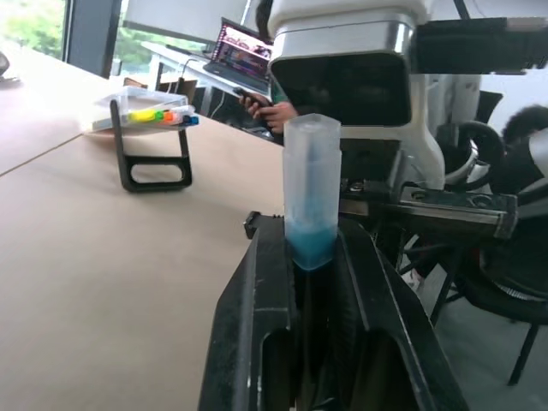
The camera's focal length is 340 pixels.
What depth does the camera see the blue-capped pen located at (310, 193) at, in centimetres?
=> 7.0 centimetres
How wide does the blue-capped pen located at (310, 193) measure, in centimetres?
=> 1.2 centimetres
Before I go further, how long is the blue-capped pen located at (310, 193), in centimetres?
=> 3.3 centimetres
